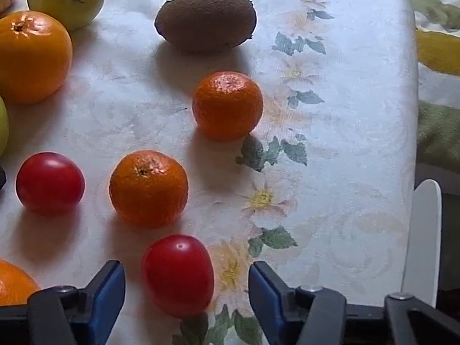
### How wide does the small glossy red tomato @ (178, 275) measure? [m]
0.028 m

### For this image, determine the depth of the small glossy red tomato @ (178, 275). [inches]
6.1 in

